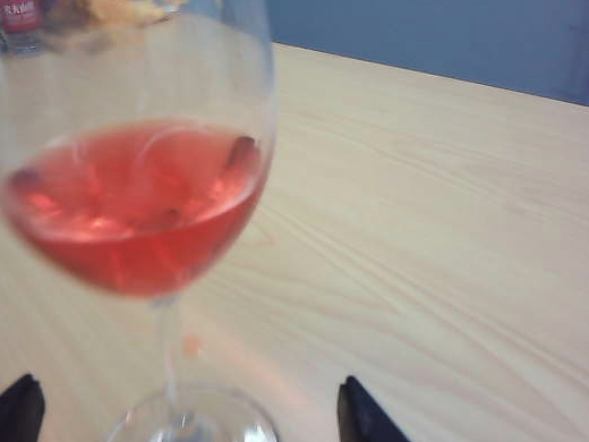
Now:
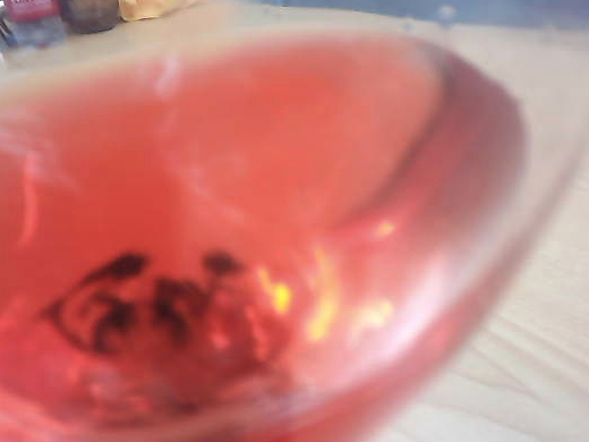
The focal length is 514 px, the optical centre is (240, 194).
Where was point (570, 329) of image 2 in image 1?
[421, 272]
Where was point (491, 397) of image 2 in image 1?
[363, 311]
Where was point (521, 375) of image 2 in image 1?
[384, 299]
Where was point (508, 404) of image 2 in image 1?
[373, 315]
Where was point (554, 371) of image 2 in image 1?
[405, 296]
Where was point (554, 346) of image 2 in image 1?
[409, 282]
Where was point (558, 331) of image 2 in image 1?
[414, 273]
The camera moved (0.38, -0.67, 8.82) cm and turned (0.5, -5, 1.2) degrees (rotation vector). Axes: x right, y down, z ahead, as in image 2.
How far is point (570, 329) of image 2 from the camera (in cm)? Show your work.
Same point in image 1: (421, 272)
Lens distortion: small
With the camera's turn undone = (421, 272) rotated by (-0.5, 5, -1.2) degrees = (475, 275)
Parallax in x = 475 - 570 = -95 px
Pixels from centre = 475 - 240 = 235 px
Depth = (focal length * move right - pixels from centre * move ahead) / parallax = (514 * 0.38 - 235 * 8.82) / (-95) = (195.32 - 2072.7) / (-95) = -1877.38 / (-95) = 19.8 cm
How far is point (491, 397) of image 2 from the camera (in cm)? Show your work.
Same point in image 1: (363, 311)
Lens distortion: small
With the camera's turn undone = (363, 311) rotated by (-0.5, 5, -1.2) degrees = (414, 316)
Parallax in y = 316 - 397 = -81 px
Pixels from centre = 316 - 194 = 122 px
Depth = (focal length * move down - pixels from centre * move ahead) / parallax = (514 * (-0.67) - 122 * 8.82) / (-81) = (-344.38 - 1076.04) / (-81) = -1420.42 / (-81) = 17.5 cm
